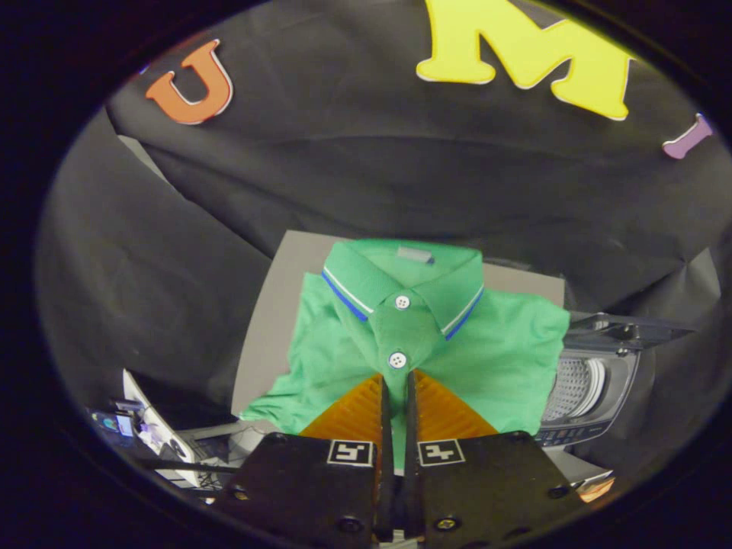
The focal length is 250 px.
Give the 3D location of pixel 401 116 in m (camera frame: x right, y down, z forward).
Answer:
(0.054, -0.356, 0.380)

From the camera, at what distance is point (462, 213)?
725 mm

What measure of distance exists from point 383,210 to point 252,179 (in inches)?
18.02

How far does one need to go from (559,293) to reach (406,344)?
0.741 ft

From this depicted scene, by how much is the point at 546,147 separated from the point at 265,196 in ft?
2.724

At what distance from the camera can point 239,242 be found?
92.3 centimetres

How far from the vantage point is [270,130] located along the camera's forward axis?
1.486 feet

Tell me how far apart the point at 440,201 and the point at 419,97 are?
1.316ft

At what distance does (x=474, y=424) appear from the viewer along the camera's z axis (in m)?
0.075

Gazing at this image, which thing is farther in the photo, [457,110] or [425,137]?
[425,137]

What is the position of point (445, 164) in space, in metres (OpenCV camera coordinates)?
(0.178, -0.301, 0.503)

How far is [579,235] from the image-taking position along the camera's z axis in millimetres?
631

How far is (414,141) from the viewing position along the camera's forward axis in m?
0.450

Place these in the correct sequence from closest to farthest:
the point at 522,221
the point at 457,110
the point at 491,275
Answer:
the point at 491,275 < the point at 457,110 < the point at 522,221

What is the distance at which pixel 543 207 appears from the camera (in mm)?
558

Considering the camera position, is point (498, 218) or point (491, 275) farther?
point (498, 218)

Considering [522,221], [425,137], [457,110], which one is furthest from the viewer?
[522,221]

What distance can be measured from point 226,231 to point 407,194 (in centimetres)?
70.5

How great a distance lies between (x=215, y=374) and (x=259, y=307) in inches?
39.33

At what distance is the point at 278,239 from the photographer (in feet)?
3.475

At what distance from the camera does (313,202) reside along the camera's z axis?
0.787m

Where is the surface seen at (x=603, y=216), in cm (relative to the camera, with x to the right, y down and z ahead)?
(73.9, -22.5, 47.4)

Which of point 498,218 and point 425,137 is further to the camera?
point 498,218
